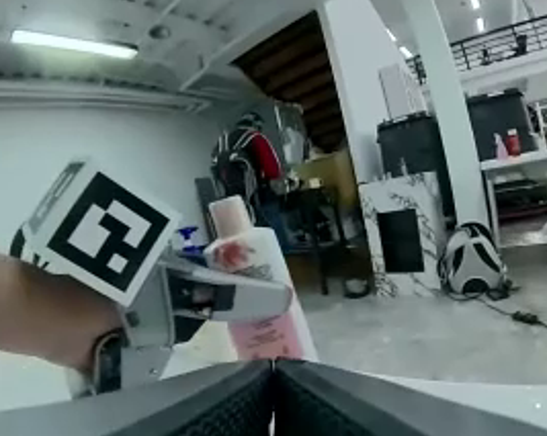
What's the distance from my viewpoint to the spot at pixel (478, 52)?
676.4 centimetres.
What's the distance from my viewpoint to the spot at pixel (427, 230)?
183.6 centimetres.
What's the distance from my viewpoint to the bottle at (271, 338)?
25.3 centimetres.
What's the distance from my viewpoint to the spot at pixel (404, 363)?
125.4 centimetres.
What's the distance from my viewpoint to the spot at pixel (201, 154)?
463.4 centimetres.
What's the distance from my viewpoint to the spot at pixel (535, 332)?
111.1 centimetres.
